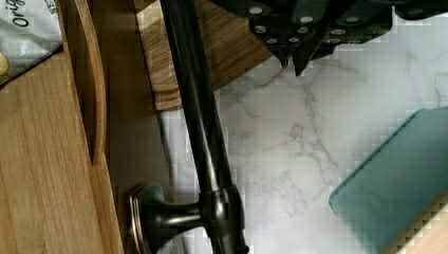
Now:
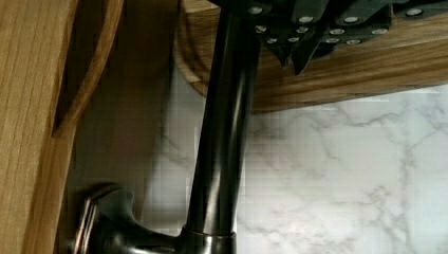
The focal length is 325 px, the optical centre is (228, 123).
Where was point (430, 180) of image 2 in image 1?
[330, 106]
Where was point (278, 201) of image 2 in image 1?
hidden
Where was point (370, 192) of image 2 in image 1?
[289, 131]
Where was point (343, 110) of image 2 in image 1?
[250, 78]
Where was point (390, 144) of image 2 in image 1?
[292, 91]
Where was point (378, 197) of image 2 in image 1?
[296, 133]
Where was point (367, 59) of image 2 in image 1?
[249, 35]
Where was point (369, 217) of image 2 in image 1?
[294, 150]
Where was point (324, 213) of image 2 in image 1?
[262, 159]
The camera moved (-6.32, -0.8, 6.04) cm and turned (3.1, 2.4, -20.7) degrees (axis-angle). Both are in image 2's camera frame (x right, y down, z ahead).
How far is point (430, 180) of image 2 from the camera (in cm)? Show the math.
Same point in image 1: (330, 106)
Lens distortion: small
Corrected for the turn = (330, 106) rotated by (-3.1, -2.4, 20.7) degrees = (312, 158)
Shift in x = 312 − 430 = -118 px
Pixels from centre = 312 − 228 = 84 px
Depth = (focal length × move right − pixels from centre × move ahead) ÷ shift = (325 × (-6.32) − 84 × 6.04) ÷ (-118) = (-2054 − 507.36) ÷ (-118) = -2561.36 ÷ (-118) = 21.7 cm
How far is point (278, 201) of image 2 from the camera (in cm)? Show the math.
Same point in image 1: hidden, so can't triangulate
Estimated depth ≈ 22.5 cm
